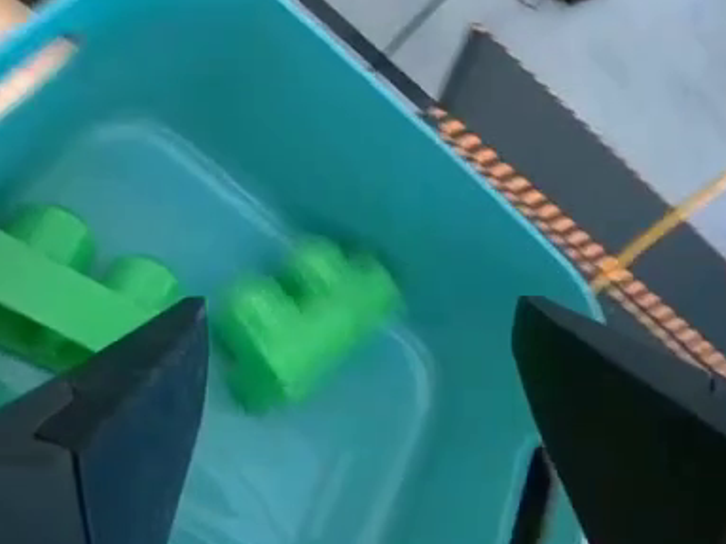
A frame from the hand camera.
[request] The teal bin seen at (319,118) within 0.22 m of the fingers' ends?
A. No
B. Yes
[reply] B
